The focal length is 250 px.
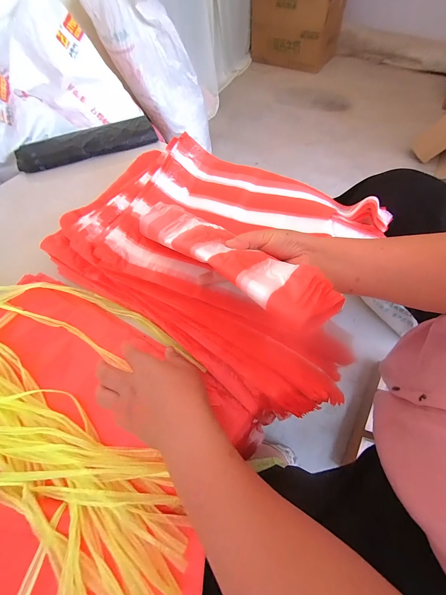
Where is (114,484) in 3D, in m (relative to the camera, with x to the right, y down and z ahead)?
(-0.125, 0.215, 0.309)

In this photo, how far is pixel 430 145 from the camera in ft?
3.709

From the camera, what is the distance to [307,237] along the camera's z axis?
1.044 ft

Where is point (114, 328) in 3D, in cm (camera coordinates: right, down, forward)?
(-17.9, 4.9, 43.1)

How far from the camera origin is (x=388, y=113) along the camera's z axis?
4.876 feet

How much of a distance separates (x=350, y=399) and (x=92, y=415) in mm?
688

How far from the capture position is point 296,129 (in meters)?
1.469

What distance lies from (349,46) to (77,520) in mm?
2657

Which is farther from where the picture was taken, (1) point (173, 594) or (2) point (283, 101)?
(2) point (283, 101)

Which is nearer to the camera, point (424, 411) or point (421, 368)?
point (424, 411)

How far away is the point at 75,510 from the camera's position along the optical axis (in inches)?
11.86

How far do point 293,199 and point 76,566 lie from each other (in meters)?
0.558

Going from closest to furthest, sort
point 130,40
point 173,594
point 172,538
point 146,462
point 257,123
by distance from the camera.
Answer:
point 173,594
point 172,538
point 146,462
point 130,40
point 257,123

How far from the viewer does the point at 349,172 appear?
3.945 ft

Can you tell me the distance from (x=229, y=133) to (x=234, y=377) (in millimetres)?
1561

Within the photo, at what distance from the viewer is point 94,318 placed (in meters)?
0.442

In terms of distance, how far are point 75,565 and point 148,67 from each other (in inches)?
54.34

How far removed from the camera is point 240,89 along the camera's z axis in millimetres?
1668

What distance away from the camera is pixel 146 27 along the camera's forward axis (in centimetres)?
87.6

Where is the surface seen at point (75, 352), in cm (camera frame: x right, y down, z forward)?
(-22.8, 8.3, 40.7)

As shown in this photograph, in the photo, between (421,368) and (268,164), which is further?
(268,164)

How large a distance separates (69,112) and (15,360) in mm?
884

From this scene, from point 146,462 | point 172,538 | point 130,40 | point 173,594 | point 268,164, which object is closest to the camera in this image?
point 173,594
